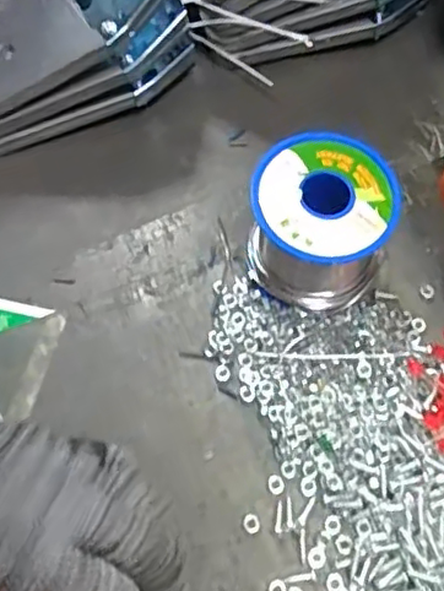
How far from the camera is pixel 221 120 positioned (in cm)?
39.5

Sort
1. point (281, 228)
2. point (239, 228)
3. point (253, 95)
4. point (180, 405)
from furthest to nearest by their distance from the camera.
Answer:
point (253, 95) > point (239, 228) > point (180, 405) > point (281, 228)

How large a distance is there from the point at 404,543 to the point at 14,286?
0.21 m

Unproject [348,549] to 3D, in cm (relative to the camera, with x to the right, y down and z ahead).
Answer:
(5.3, 10.4, 29.9)

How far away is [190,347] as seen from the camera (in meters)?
0.34

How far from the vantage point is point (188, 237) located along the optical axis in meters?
0.36

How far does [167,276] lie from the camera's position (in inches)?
14.01

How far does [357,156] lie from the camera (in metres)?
0.31

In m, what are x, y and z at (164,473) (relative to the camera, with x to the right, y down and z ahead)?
(-0.024, 0.076, 0.315)

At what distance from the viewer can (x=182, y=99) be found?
0.41 meters

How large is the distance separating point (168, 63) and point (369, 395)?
0.21 m

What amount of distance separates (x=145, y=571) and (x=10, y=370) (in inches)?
5.07

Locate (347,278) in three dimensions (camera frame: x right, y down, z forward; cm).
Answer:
(6.0, -0.8, 32.8)

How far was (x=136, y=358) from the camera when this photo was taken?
0.34m

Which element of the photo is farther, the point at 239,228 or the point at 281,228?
the point at 239,228

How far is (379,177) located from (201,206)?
0.345 ft

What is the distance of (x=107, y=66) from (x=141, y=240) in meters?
0.09

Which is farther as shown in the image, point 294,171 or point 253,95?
point 253,95

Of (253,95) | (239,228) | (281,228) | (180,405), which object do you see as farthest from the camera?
(253,95)

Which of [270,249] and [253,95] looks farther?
[253,95]

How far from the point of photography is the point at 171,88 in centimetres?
40.0

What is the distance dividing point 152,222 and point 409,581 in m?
0.20

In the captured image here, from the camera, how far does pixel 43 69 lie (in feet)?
1.10
